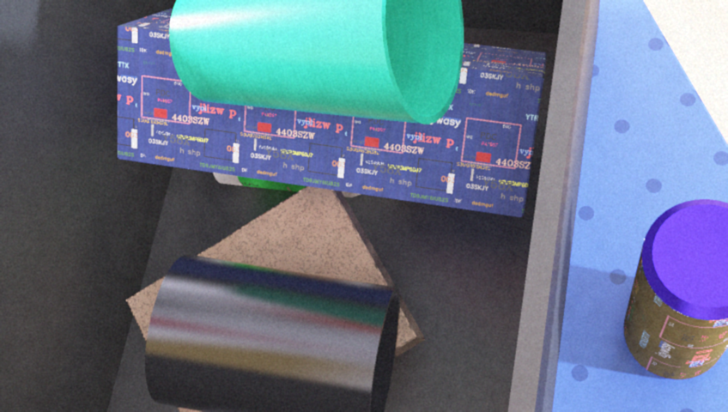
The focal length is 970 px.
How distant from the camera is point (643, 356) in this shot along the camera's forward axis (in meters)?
0.497

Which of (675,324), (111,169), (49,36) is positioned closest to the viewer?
(675,324)

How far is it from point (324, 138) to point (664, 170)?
0.211 m

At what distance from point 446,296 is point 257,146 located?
0.147 m

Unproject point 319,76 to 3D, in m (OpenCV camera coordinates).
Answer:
(-0.017, -0.051, 0.381)

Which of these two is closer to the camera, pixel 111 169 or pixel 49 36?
pixel 49 36

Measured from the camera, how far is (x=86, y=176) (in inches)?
20.17

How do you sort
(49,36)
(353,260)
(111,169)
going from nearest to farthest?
1. (49,36)
2. (353,260)
3. (111,169)

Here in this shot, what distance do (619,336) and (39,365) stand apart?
1.003 feet

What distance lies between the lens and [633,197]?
555 millimetres

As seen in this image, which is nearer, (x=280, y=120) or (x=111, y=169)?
(x=280, y=120)

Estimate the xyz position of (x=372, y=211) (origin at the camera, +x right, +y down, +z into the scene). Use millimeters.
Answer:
(5, 3, 578)

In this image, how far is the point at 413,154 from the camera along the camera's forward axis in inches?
18.34

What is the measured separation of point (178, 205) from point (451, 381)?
203 mm

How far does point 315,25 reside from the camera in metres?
0.373

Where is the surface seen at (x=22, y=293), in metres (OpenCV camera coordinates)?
(-0.165, 0.042, 0.467)

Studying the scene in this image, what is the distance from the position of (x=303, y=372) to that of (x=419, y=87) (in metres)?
0.134

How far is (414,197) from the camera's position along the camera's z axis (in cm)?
47.3

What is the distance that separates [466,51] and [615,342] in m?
0.179

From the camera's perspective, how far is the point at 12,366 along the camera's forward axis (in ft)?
1.525

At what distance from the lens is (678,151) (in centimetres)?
56.0

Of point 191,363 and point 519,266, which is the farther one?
point 519,266

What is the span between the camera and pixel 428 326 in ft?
1.792
